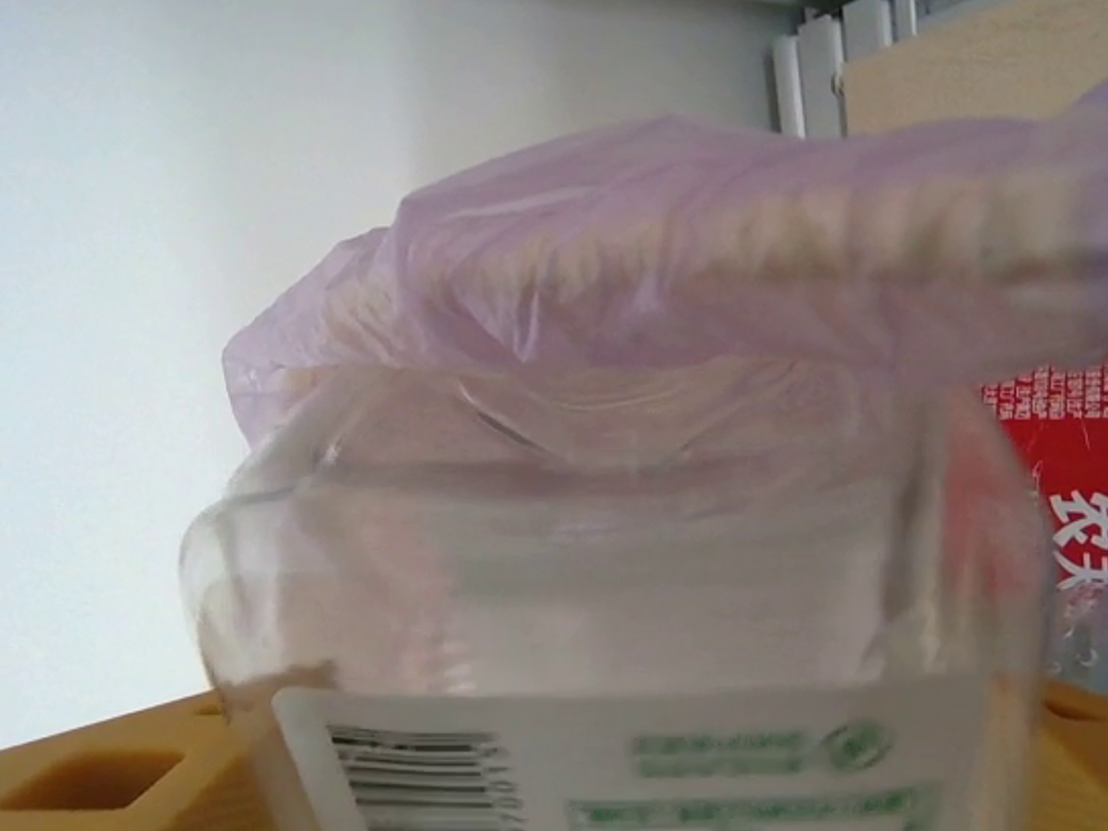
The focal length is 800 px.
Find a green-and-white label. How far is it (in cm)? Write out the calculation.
Location: (817, 795)
Edges: (308, 793), (968, 793)
Apparent span = 968 - 308 = 660 px
Actual span ~ 5.6 cm
Distance = focal length * actual span / apparent span = 800 * 5.6 / 660 = 6.8 cm
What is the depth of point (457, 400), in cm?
8.0
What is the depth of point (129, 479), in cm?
30.3
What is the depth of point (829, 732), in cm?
6.1
